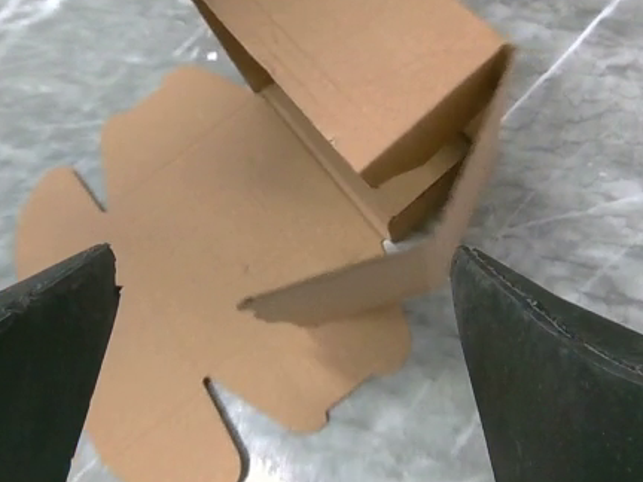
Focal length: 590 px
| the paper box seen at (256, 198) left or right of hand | left |
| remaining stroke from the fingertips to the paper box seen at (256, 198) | 9.7 cm |
